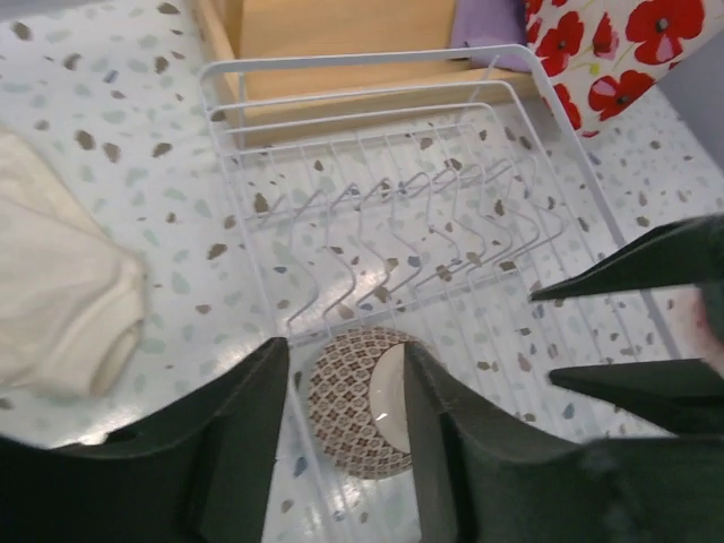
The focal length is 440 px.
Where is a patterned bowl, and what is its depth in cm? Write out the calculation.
Location: (355, 393)
Opposite edges: (356, 475), (364, 328)
Size in pixels = sqrt((364 - 356)**2 + (475 - 328)**2) = 147 px
Actual size ~ 10.1 cm
Distance = focal length * actual size / size in pixels = 440 * 10.1 / 147 = 30.2 cm
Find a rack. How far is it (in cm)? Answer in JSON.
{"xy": [421, 226], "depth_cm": 45.3}
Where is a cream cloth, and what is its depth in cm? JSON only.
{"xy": [71, 287], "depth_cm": 31.1}
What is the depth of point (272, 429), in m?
0.121
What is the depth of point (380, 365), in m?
0.299
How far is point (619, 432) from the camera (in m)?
0.451
